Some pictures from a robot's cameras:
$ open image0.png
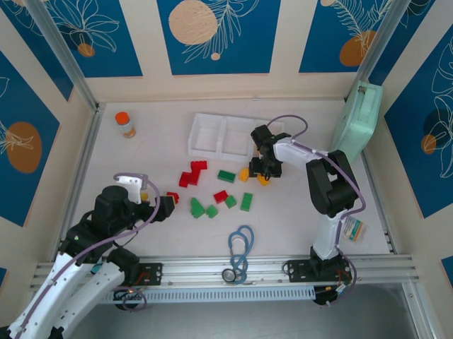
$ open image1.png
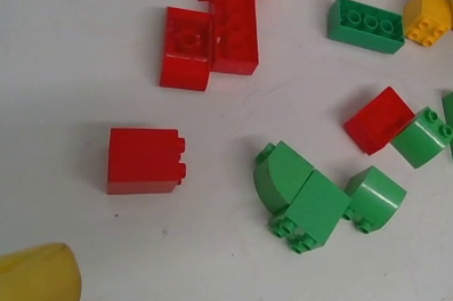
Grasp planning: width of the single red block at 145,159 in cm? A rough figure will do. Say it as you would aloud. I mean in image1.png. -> Four centimetres.
